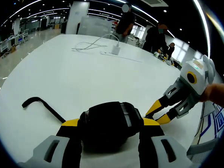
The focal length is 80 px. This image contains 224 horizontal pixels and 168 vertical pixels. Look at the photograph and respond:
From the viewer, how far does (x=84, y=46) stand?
457mm

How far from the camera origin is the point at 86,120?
0.08 m

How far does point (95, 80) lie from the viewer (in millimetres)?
241

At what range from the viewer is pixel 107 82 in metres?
0.25

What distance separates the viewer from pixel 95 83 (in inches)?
9.09

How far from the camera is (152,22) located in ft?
11.84

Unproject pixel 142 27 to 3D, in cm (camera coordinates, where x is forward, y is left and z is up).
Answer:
(478.7, -238.7, 443.6)

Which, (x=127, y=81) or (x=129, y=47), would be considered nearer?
(x=127, y=81)

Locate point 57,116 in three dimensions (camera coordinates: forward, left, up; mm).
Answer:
(109, 98, -60)

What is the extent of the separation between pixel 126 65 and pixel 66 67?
0.28 metres

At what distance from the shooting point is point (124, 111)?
8.8 cm

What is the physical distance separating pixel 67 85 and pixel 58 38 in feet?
2.08

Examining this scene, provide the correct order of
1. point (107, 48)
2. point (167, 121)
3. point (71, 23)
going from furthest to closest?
point (71, 23) > point (107, 48) > point (167, 121)

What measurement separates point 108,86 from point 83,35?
0.81m

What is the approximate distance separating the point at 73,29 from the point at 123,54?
4377mm

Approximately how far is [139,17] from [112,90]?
20.803 ft

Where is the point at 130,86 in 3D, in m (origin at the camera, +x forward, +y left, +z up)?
(0.270, -0.062, -0.008)

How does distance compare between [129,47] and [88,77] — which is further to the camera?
[129,47]

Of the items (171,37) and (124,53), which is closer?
(124,53)

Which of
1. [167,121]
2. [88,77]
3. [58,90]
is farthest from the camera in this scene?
[88,77]

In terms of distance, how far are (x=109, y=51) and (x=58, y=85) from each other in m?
0.41

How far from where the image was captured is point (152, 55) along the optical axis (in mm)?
1021

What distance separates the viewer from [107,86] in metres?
0.24
